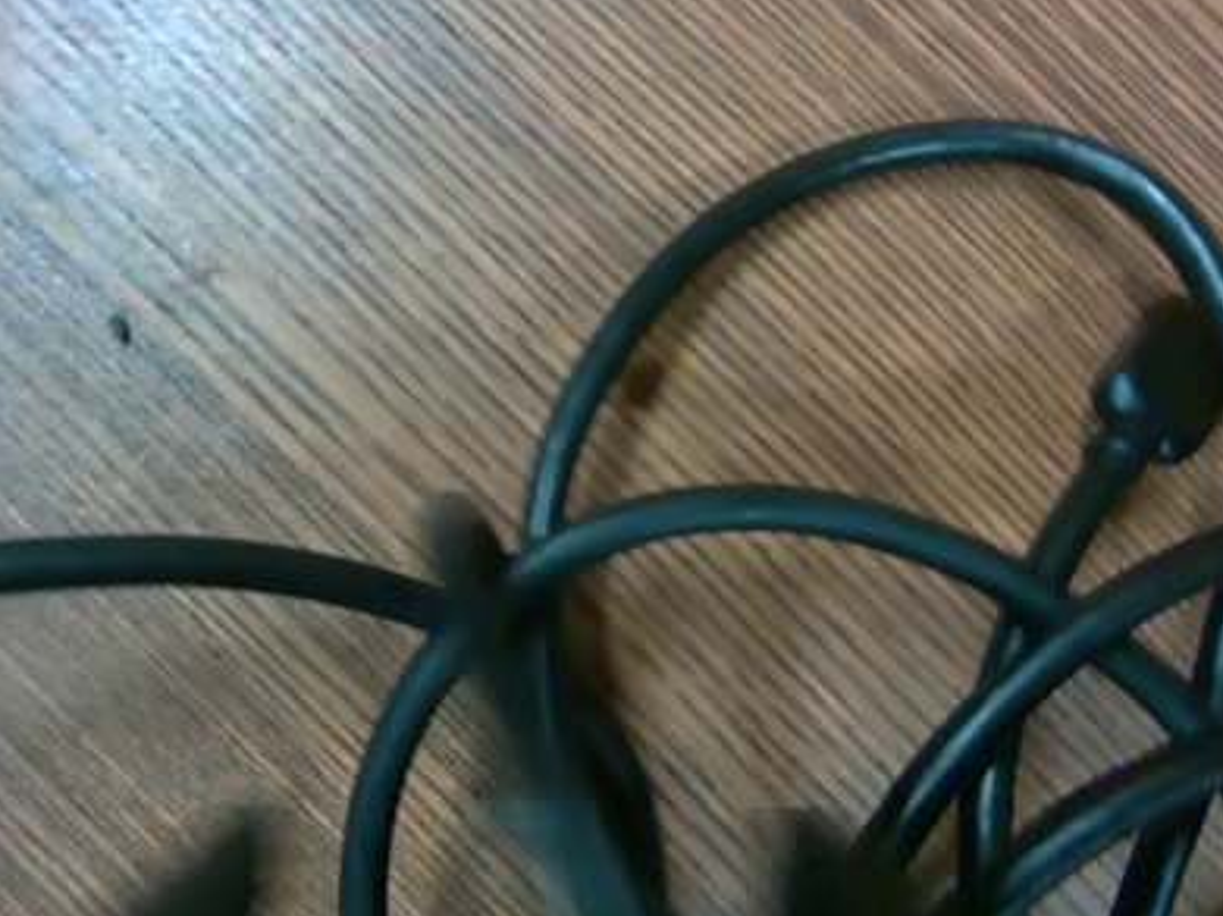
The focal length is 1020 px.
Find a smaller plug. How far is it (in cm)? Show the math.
Location: (1155, 393)
Edges: (1116, 349), (1219, 421)
Span in pixels = √((1219 − 1116)² + (421 − 349)²) = 126 px
Physical span ≈ 1.8 cm
Depth = focal length × physical span / span in pixels = 1020 × 1.8 / 126 = 14.6 cm
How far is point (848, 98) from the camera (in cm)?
14.5
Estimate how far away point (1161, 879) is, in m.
0.133
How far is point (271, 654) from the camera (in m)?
0.142
